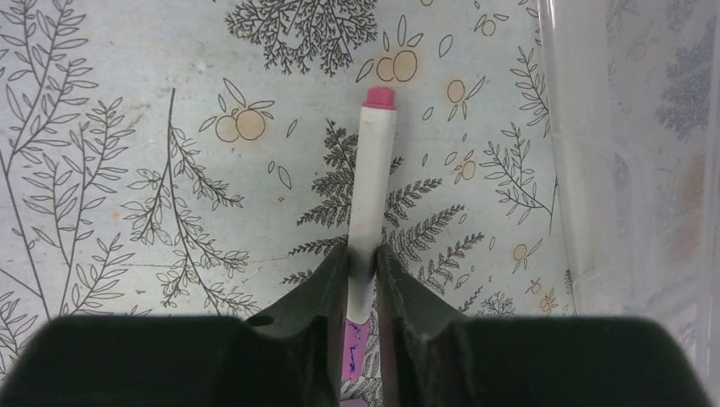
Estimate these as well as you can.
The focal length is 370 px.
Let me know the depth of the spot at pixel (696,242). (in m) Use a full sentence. The spot at pixel (696,242) appears at a camera distance of 0.228 m.
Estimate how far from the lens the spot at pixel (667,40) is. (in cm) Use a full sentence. The range from the camera to the spot at pixel (667,40) is 17.0 cm.
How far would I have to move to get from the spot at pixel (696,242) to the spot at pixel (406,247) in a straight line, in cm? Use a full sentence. The actual distance between the spot at pixel (696,242) and the spot at pixel (406,247) is close to 20.1 cm.
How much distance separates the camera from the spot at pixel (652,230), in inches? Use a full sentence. In camera coordinates, the spot at pixel (652,230) has a depth of 8.3 in.
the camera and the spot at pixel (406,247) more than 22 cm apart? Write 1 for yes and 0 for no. 0
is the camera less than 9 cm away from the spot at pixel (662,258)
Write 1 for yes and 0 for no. 0
